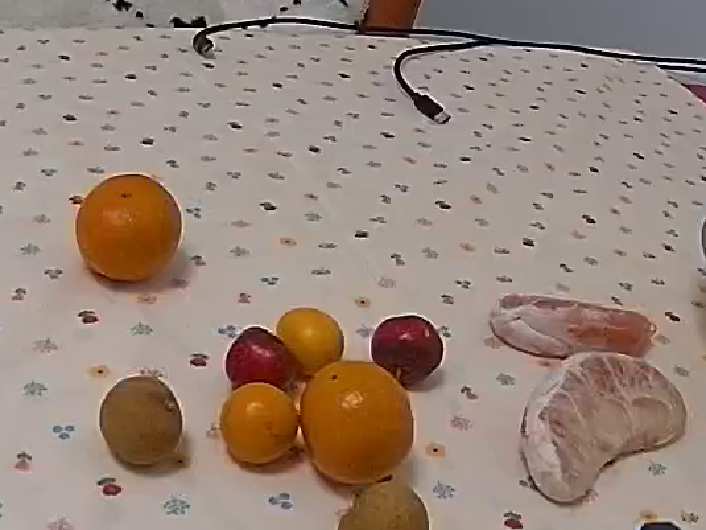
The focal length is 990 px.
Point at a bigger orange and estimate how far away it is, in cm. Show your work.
Position in the image: (129, 224)
Edge pixels: (75, 227), (181, 227)
Size in pixels = 181 - 75 = 106 px
Real size ≈ 4.1 cm
Depth = focal length · real size / size in pixels = 990 · 4.1 / 106 = 38.3 cm
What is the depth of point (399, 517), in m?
0.278
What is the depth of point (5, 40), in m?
0.583
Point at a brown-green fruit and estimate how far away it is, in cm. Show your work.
Position in the image: (144, 427)
Edge pixels: (123, 379), (159, 463)
Size in pixels = √((159 - 123)² + (463 - 379)²) = 91 px
Real size ≈ 2.8 cm
Depth = focal length · real size / size in pixels = 990 · 2.8 / 91 = 30.5 cm
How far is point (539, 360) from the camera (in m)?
0.398
